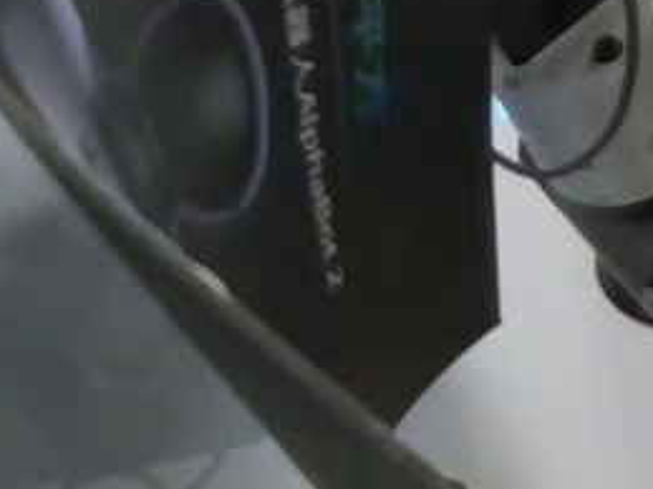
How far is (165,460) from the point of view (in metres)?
0.368

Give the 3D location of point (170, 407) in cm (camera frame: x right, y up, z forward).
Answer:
(-3.9, -4.1, 37.8)

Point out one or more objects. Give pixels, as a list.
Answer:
- sheet (354,89)

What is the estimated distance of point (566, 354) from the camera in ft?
2.801

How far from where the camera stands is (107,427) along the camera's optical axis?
1.136 feet

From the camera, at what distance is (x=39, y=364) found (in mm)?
328

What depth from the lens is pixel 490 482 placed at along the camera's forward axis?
63.0 centimetres

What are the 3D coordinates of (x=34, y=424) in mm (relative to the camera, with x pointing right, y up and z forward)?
(-62, -38, 319)

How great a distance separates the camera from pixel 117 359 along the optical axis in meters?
0.361

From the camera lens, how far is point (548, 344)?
2.670 ft

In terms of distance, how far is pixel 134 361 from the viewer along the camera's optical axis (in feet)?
1.208
